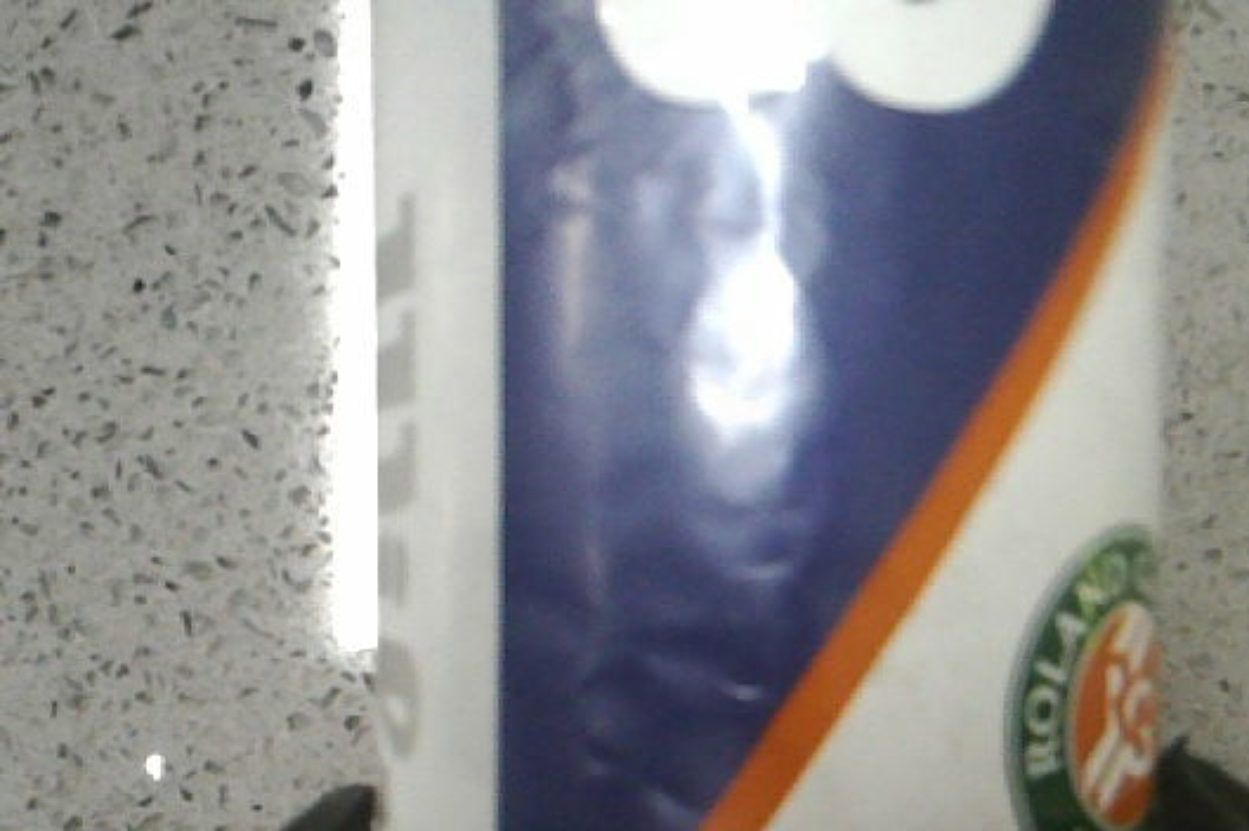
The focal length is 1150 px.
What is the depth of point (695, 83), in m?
0.075
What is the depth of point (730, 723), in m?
0.075
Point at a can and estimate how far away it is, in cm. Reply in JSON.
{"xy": [768, 293], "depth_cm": 7.5}
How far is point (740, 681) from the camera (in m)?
0.075
